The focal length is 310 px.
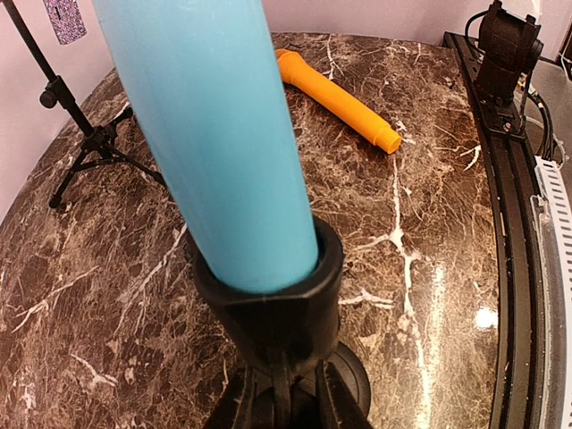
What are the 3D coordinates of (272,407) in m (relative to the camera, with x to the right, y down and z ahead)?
(-0.002, 0.049, 0.068)

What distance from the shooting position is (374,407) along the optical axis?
207 millimetres

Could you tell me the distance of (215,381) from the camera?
0.769ft

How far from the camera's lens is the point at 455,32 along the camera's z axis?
48.2 cm

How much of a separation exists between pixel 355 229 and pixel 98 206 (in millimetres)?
318

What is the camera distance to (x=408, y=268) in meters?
0.264

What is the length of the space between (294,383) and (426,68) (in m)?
0.506

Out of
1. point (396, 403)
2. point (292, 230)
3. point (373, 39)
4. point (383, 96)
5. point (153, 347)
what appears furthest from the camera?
point (373, 39)

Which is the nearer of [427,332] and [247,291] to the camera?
[247,291]

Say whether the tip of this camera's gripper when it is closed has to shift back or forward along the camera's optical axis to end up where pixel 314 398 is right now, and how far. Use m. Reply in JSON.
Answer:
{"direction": "back", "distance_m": 0.022}

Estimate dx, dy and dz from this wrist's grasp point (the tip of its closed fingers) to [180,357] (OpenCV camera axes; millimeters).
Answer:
(-92, 74, 156)

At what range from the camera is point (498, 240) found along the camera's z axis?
0.867 feet

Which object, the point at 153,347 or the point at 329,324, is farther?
the point at 153,347

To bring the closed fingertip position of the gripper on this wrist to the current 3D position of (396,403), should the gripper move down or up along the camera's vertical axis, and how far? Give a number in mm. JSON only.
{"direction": "down", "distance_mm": 99}

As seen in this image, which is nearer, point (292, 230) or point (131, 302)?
point (292, 230)

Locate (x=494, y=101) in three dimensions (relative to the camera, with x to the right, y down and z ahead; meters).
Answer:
(0.315, -0.166, 0.349)

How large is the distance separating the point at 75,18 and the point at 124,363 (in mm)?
389

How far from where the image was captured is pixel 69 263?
12.42 inches

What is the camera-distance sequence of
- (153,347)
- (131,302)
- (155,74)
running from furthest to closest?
1. (131,302)
2. (153,347)
3. (155,74)

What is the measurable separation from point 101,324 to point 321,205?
0.265 meters

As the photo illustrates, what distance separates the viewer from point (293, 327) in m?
0.075

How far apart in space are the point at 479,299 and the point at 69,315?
16.85 inches

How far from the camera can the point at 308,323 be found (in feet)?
0.245

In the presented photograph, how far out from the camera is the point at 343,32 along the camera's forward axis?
56.6cm

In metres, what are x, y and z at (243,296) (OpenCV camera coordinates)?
(-0.009, 0.020, 0.073)

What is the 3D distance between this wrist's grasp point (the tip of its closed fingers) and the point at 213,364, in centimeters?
17.8

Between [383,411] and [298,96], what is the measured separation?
1.285ft
